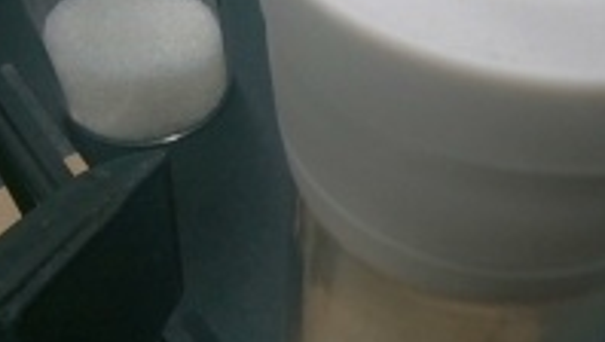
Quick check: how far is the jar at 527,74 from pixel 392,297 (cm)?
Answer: 4.2 cm
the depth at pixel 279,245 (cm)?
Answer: 20.0 cm
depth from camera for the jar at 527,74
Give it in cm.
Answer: 5.0 cm
